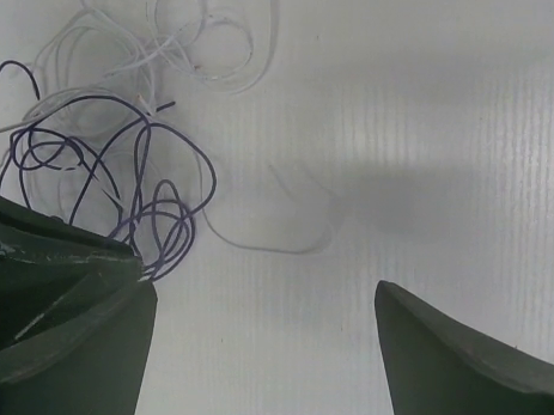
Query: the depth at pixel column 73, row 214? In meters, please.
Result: Approximately 0.289 meters.
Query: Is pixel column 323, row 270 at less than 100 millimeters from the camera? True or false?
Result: False.
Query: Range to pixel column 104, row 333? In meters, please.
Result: Approximately 0.103 meters.
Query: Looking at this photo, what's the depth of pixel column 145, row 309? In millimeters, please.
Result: Approximately 136 millimeters.
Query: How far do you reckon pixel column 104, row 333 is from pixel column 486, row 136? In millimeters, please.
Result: Approximately 179 millimeters.
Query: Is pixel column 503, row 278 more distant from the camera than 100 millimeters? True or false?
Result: True.
